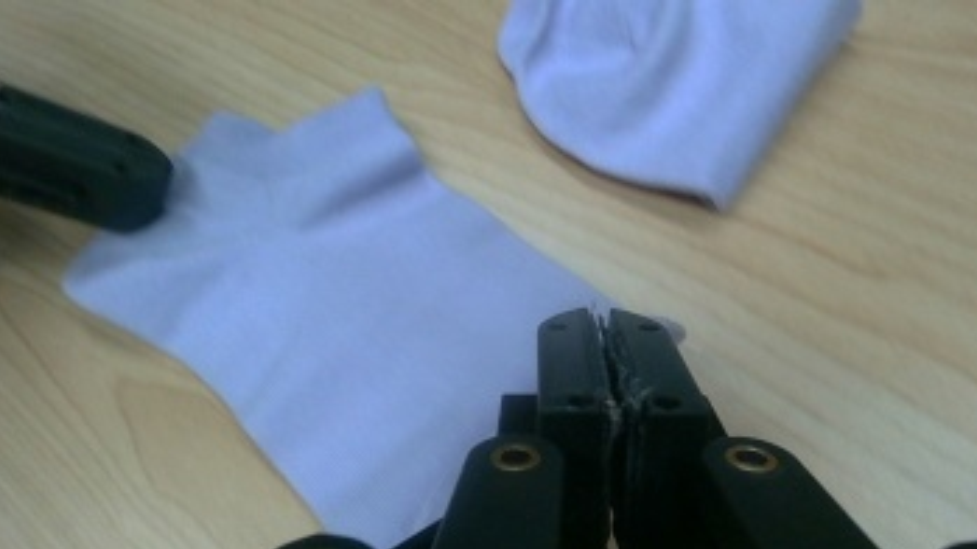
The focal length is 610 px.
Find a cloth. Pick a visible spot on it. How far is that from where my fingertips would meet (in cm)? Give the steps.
Where the fingertips would meet: pixel (584, 371), depth ≈ 11.2 cm
Cloth: pixel (334, 287), depth ≈ 16.0 cm
Forward = object depth - fingertip depth = 16.0 - 11.2 = 4.8 cm
Right of the fingertips ≈ -6.2 cm
Down from the fingertips ≈ -1.9 cm
Straight-line distance = √(forward² + right² + down²) = √(4.8² + (-6.2)² + (-1.9)²) = 8.1 cm
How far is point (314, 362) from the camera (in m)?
0.151
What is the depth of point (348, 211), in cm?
17.0
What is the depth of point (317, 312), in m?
0.157
